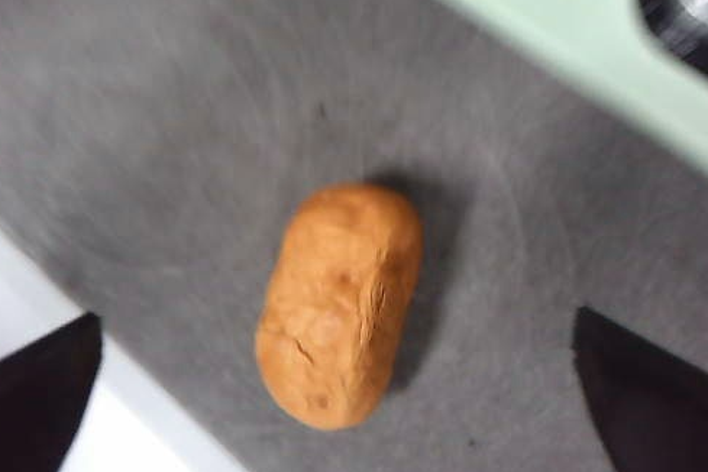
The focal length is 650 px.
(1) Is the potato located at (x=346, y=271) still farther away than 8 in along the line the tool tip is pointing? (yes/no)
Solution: no
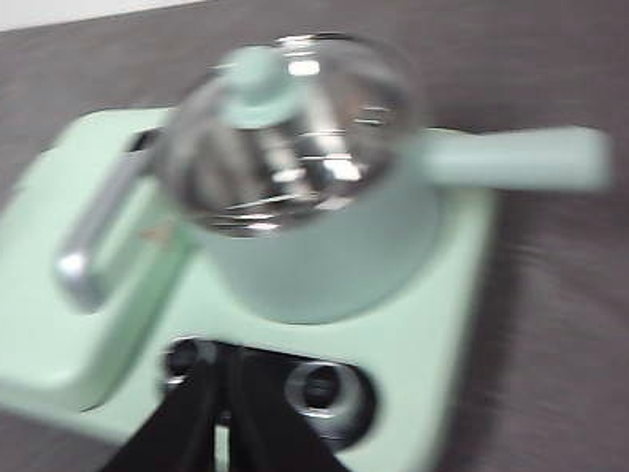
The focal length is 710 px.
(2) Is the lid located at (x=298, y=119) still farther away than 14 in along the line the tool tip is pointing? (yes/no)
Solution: no
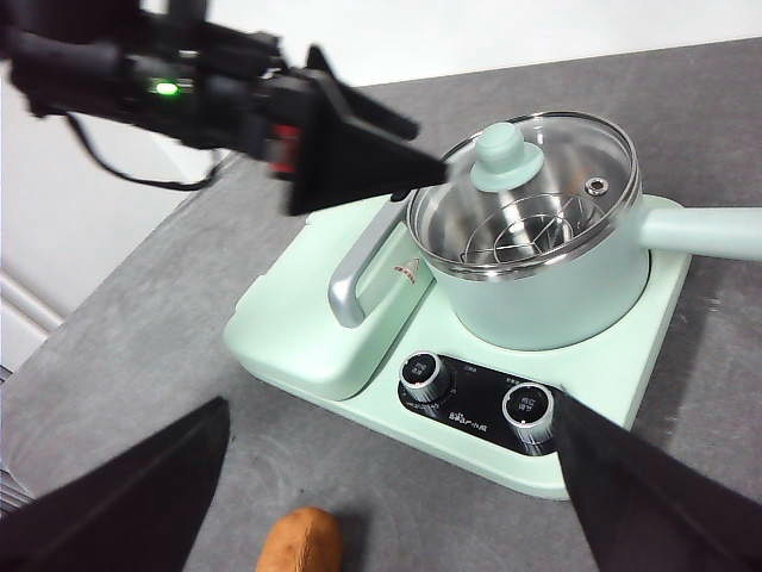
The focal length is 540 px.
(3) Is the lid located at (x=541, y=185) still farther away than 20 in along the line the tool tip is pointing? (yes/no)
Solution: no
